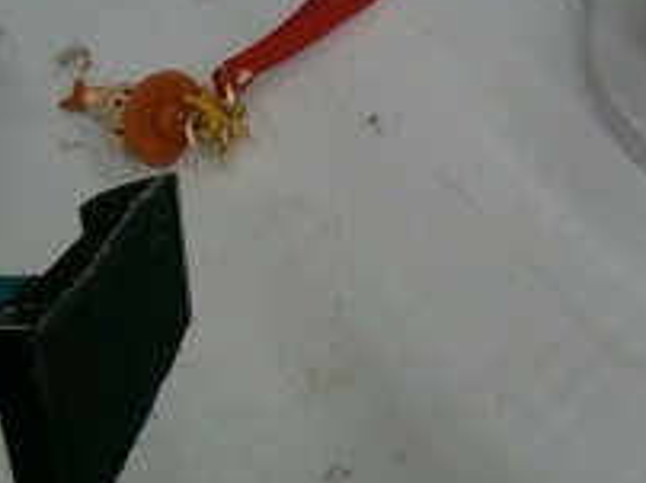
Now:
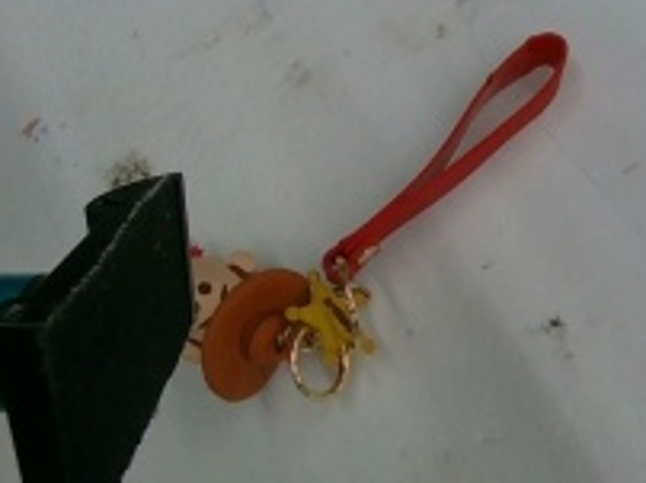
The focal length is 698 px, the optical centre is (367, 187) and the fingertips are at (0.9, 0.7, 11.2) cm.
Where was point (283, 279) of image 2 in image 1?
[178, 78]
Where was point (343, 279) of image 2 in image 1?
[226, 90]
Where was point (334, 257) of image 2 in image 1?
[219, 73]
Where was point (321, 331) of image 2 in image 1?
[208, 114]
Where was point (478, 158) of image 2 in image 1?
[322, 29]
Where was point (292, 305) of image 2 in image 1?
[187, 93]
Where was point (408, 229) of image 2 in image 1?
[273, 71]
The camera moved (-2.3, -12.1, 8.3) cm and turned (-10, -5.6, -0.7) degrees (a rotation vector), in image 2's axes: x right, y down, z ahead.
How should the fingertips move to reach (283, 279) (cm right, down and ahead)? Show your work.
Match in image 1: (178, 78)
Lens distortion: small
Without the rotation = (178, 78) rotated by (10, 5.6, 0.7) degrees = (245, -50)
Parallax in y = -50 - 279 = -329 px
Pixels from centre = -50 - 187 = -237 px
Depth = (focal length * move down - pixels from centre * move ahead) / parallax = (698 * (-12.1) - (-237) * 8.3) / (-329) = (-8445.8 - (-1967.1)) / (-329) = -6478.7 / (-329) = 19.7 cm
Right of the camera = (x - centre x) * depth / focal length = (283 - 367) * 19.7 / 698 = -2.4 cm
Down from the camera = (y - centre y) * depth / focal length = (279 - 187) * 19.7 / 698 = 2.6 cm
Offset = (right, down, depth) - fingertips = (-2.4, 2.6, 19.7) - (0.9, 0.7, 11.2) = (-3.3, 1.9, 8.5) cm
Would closing now pinch that exact spot? no
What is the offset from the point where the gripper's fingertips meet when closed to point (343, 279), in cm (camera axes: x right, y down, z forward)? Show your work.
Match in image 1: (226, 90)
Lens distortion: small
Without the rotation = (226, 90) rotated by (10, 5.6, 0.7) degrees = (294, -38)
Parallax in y = -38 - 279 = -317 px
Pixels from centre = -38 - 187 = -225 px
Depth = (focal length * move down - pixels from centre * move ahead) / parallax = (698 * (-12.1) - (-225) * 8.3) / (-317) = (-8445.8 - (-1867.5)) / (-317) = -6578.3 / (-317) = 20.8 cm
Right of the camera = (x - centre x) * depth / focal length = (343 - 367) * 20.8 / 698 = -0.7 cm
Down from the camera = (y - centre y) * depth / focal length = (279 - 187) * 20.8 / 698 = 2.7 cm
Offset = (right, down, depth) - fingertips = (-0.7, 2.7, 20.8) - (0.9, 0.7, 11.2) = (-1.6, 2.0, 9.6) cm
Would closing now pinch that exact spot? no
